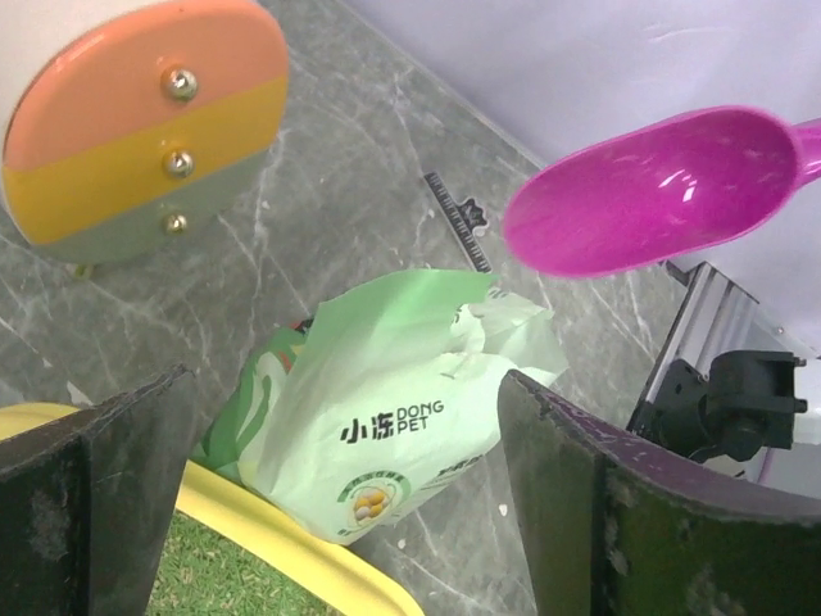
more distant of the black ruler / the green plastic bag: The black ruler.
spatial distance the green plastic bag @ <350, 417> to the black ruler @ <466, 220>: 43 centimetres.
